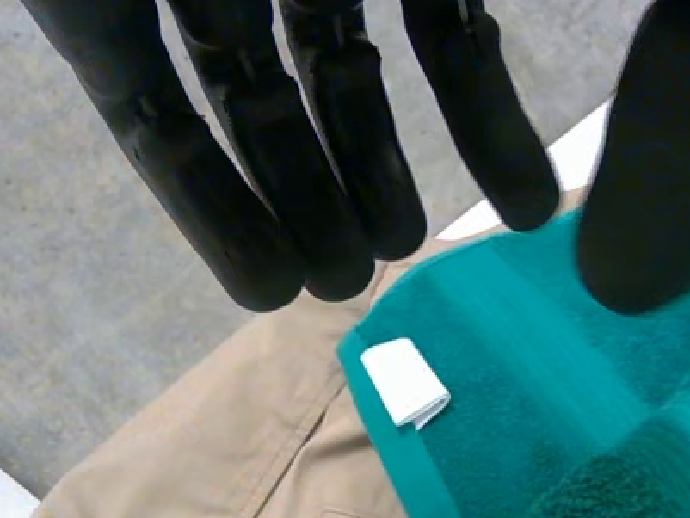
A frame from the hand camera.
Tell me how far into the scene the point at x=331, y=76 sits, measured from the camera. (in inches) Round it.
About 5 in
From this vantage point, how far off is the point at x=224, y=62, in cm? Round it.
About 12 cm
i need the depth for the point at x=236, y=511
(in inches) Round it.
About 13 in
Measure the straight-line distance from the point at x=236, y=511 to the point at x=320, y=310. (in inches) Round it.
About 5 in
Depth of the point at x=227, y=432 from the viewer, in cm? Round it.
About 35 cm
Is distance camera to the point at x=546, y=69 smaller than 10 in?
No
